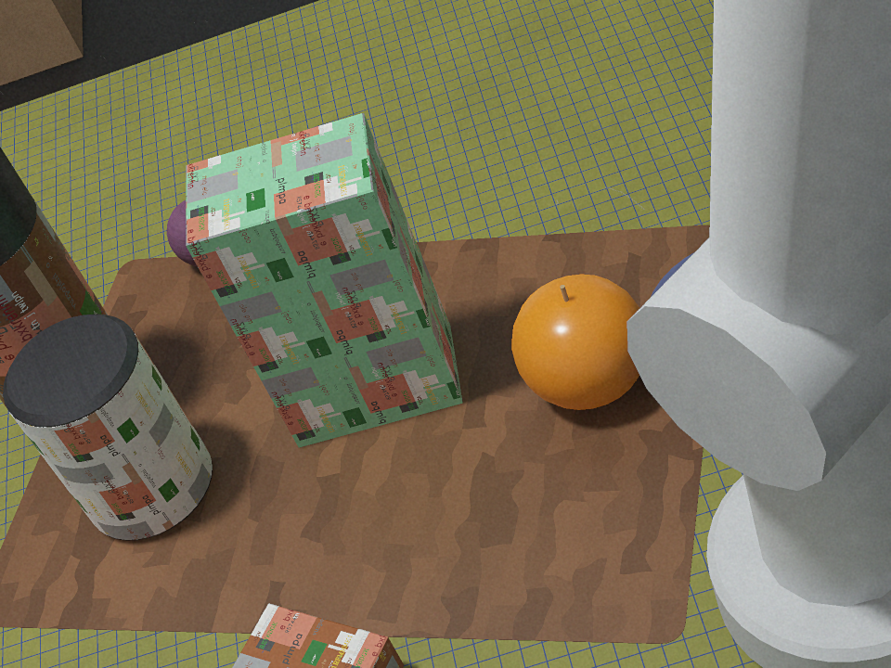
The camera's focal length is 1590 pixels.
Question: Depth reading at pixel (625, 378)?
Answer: 80.5 cm

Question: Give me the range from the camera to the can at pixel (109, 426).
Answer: 79.5 cm

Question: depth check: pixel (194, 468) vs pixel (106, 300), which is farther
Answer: pixel (106, 300)

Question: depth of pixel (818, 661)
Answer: 67.5 cm

